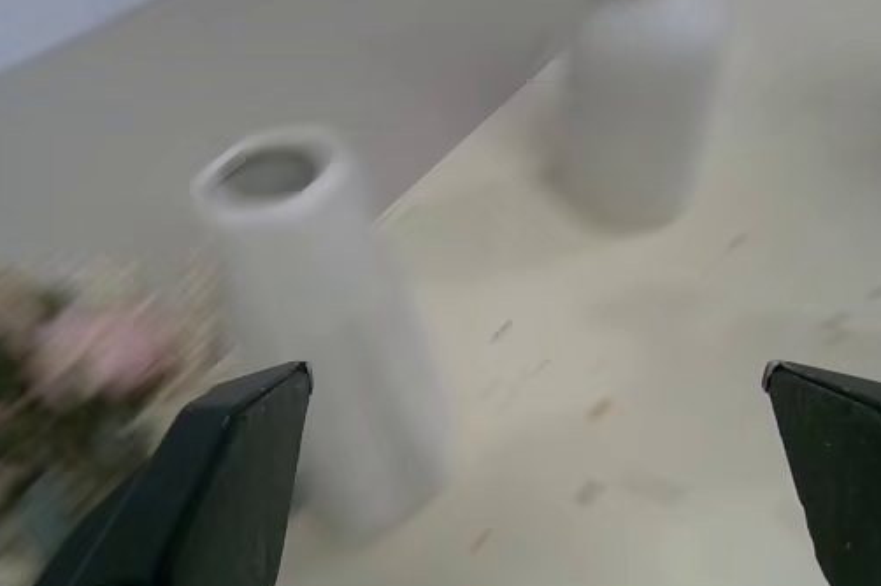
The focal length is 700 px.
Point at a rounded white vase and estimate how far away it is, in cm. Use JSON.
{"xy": [648, 50], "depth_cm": 31.2}
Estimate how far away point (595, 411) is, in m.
0.304
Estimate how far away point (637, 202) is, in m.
0.374
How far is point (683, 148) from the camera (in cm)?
34.9
